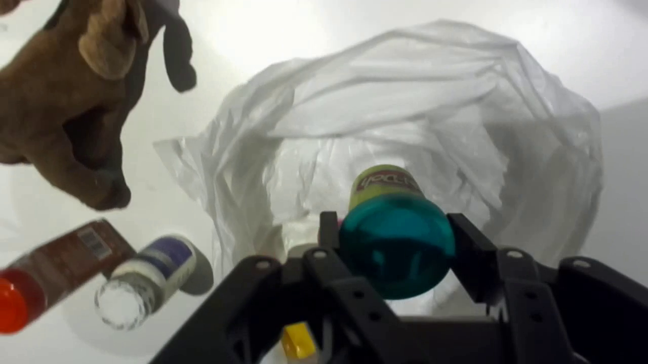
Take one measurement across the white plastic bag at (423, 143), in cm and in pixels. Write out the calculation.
Actual size ~ 28.5 cm
Edges: (158, 152), (599, 138)
Size in the image = sqrt((599 - 158)**2 + (152 - 138)**2) = 441 px
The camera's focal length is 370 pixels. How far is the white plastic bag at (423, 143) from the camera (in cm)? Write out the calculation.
Distance from the camera = focal length * actual size / size in the image = 370 * 28.5 / 441 = 23.9 cm
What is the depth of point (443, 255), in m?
0.155
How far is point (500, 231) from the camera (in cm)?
30.5
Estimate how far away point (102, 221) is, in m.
0.347
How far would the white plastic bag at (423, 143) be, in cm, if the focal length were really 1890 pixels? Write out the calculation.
Distance from the camera = focal length * actual size / size in the image = 1890 * 28.5 / 441 = 122.1 cm
